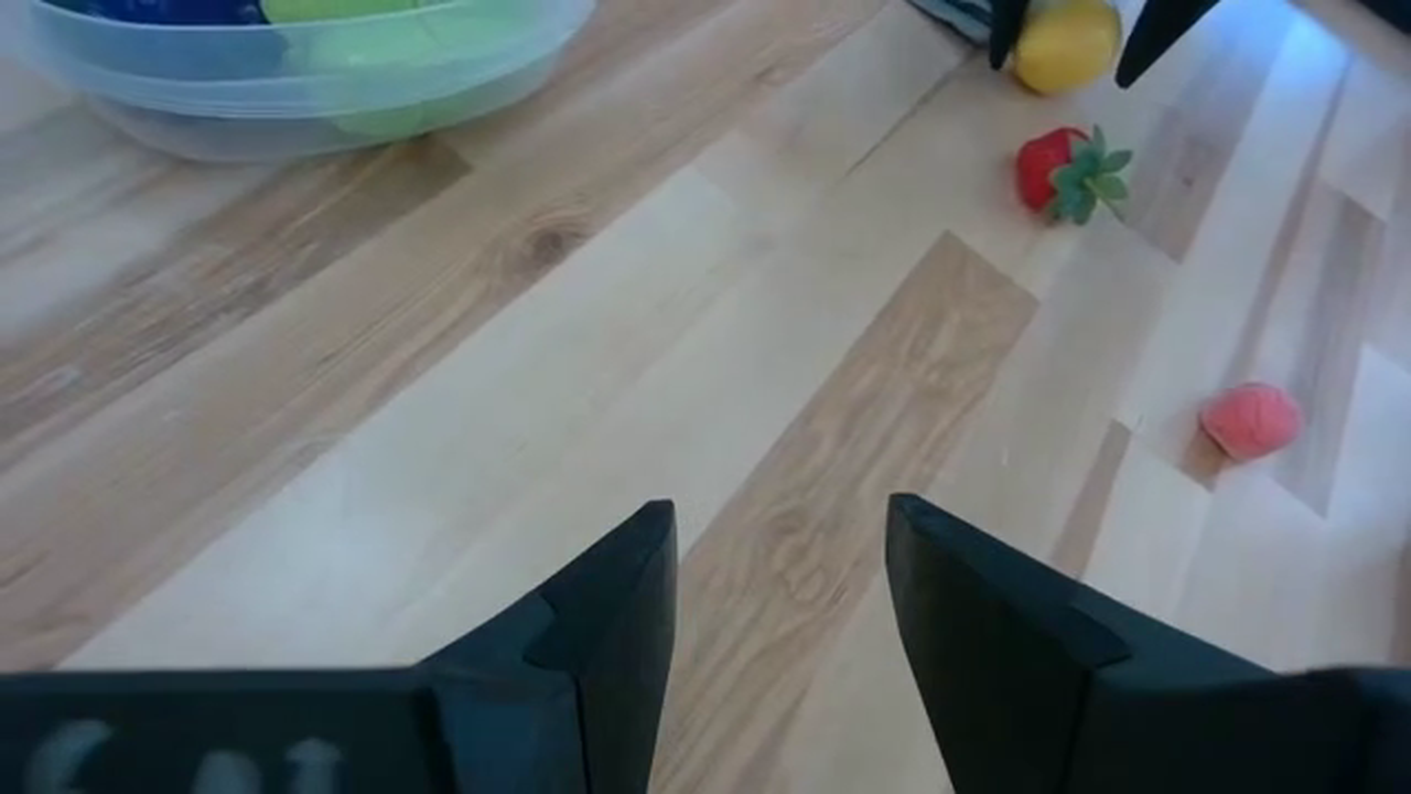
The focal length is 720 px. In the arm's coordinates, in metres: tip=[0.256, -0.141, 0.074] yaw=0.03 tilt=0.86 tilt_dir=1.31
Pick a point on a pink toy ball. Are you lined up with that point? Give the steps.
Pink toy ball: at (1251, 417)
Going straight down, the gripper lands at: (647, 623)
Error right in the picture ≈ 0.212 m
Error up in the picture ≈ 0.077 m
Picture right, in the arm's axes = (cos(yaw), sin(yaw)) = (cos(0.03), sin(0.03)) = (1.000, 0.030)
Picture up, in the arm's axes = (-sin(yaw), cos(yaw)) = (-0.030, 1.000)
Move = error right * picture right + error up * picture up = 0.212 * (1.000, 0.030) + 0.077 * (-0.030, 1.000) = (0.210, 0.083) m
Goal = tip + move = (0.256, -0.141) + (0.210, 0.083) = (0.466, -0.058) m
Length of the move = sqrt(0.210^2 + 0.083^2) = 0.226 m
Lined up (within 0.02 m)? 0.226 >= 0.02, so no
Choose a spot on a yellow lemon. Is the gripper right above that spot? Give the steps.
Yellow lemon: at (1070, 40)
Going straight down, the gripper lands at: (647, 623)
Error right in the picture ≈ 0.168 m
Error up in the picture ≈ 0.246 m
Picture right, in the arm's axes = (cos(yaw), sin(yaw)) = (cos(0.03), sin(0.03)) = (1.000, 0.030)
Picture up, in the arm's axes = (-sin(yaw), cos(yaw)) = (-0.030, 1.000)
Move = error right * picture right + error up * picture up = 0.168 * (1.000, 0.030) + 0.246 * (-0.030, 1.000) = (0.161, 0.251) m
Goal = tip + move = (0.256, -0.141) + (0.161, 0.251) = (0.417, 0.110) m
Length of the move = sqrt(0.161^2 + 0.251^2) = 0.298 m
Lined up (within 0.02 m)? 0.298 >= 0.02, so no
